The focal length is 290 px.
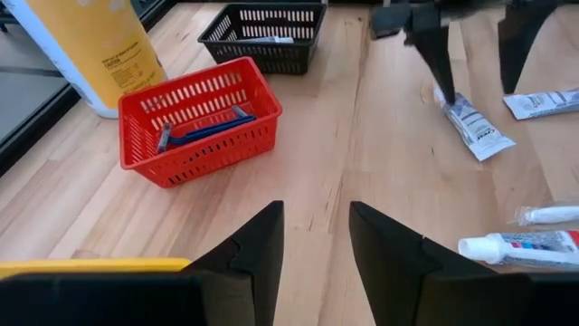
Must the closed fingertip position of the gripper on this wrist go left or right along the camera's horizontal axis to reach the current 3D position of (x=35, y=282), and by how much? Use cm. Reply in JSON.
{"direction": "left", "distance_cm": 4.1}

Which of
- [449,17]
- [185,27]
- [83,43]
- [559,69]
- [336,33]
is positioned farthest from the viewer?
[185,27]

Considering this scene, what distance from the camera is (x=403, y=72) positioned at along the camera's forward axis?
1.266ft

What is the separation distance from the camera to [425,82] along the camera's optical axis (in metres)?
0.370

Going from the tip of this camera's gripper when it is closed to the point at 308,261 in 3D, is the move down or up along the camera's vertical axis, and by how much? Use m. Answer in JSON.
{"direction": "down", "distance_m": 0.060}

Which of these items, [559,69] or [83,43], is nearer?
[83,43]

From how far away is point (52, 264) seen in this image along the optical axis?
203 mm

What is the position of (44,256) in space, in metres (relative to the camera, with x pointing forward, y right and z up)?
(0.268, -0.229, -0.084)

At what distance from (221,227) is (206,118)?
0.150 meters

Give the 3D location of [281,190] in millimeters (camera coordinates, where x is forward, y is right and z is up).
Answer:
(289, -10, -24)

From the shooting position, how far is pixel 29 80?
7.316 ft

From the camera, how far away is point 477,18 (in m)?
0.452

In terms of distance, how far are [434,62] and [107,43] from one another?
0.339m

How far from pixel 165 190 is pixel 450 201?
27.8cm

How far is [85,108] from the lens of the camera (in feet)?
1.332

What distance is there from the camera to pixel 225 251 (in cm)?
6.8

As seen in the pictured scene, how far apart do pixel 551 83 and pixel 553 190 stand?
165mm

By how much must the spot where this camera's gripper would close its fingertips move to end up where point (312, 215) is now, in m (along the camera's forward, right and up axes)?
(0.160, 0.009, -0.026)

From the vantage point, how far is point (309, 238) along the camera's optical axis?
0.837 ft

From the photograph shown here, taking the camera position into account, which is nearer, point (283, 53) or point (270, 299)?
point (270, 299)

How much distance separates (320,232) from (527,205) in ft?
0.602

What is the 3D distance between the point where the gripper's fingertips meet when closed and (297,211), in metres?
0.165

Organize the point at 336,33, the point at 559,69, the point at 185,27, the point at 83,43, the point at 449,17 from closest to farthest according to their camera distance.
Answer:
1. the point at 449,17
2. the point at 83,43
3. the point at 559,69
4. the point at 336,33
5. the point at 185,27

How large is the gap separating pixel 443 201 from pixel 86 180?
0.370 m

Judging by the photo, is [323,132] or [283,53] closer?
[323,132]

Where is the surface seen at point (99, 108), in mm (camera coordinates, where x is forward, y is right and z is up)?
(370, -246, 73)

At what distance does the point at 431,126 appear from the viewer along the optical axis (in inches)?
12.70
